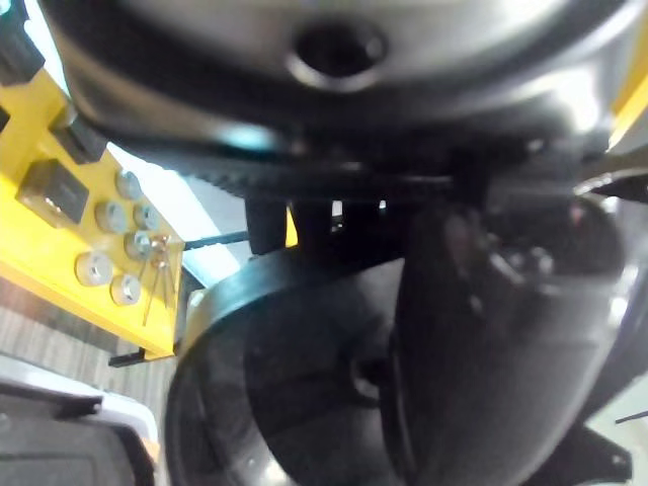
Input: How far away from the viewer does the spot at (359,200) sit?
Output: approx. 7.0 centimetres
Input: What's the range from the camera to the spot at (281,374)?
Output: approx. 9.5 centimetres
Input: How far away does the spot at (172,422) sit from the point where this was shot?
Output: approx. 8.6 centimetres
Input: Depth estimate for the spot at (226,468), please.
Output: approx. 9.5 centimetres
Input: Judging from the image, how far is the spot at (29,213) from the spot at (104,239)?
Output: approx. 20.4 centimetres
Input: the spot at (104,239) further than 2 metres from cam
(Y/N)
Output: N
